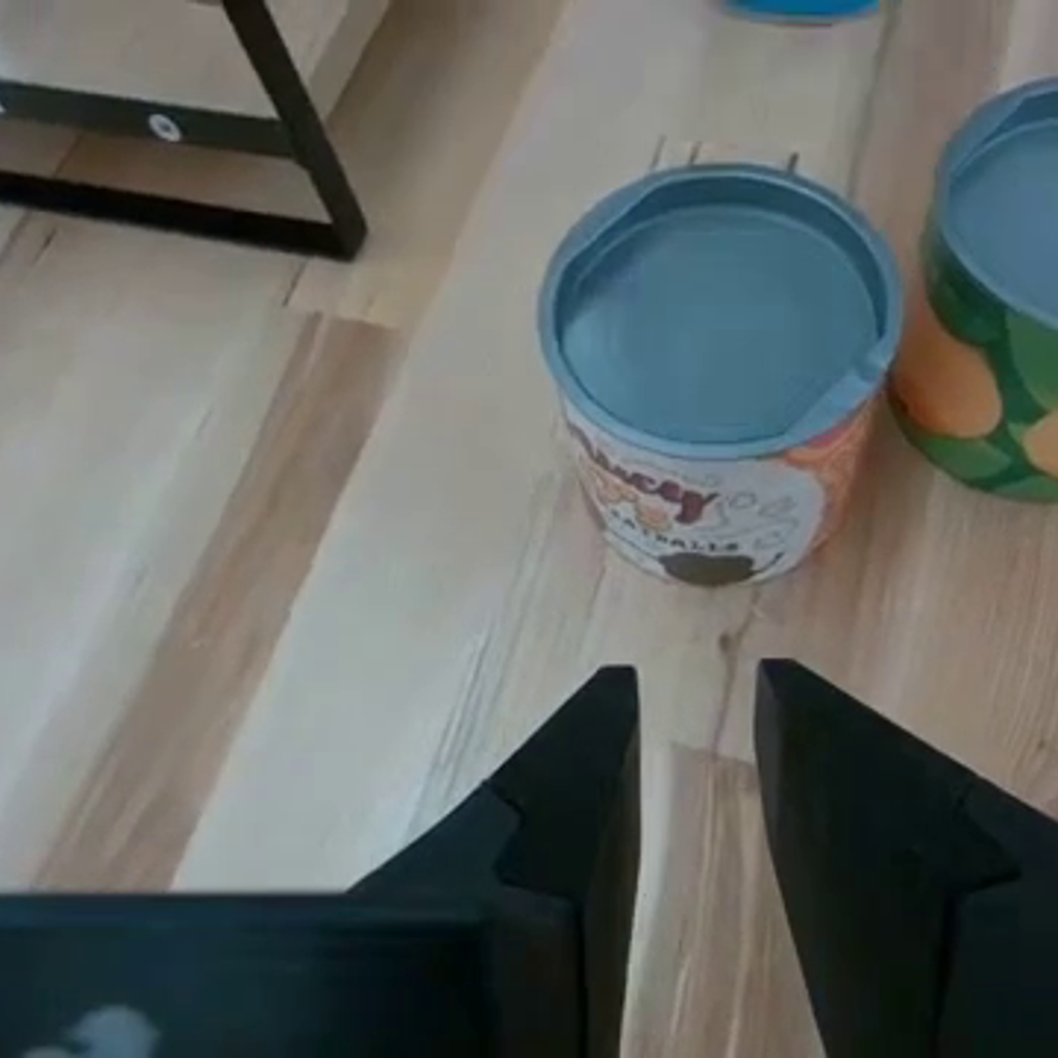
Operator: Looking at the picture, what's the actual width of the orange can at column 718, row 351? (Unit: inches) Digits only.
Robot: 2.4
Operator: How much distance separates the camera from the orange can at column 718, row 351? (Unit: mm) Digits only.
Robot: 175
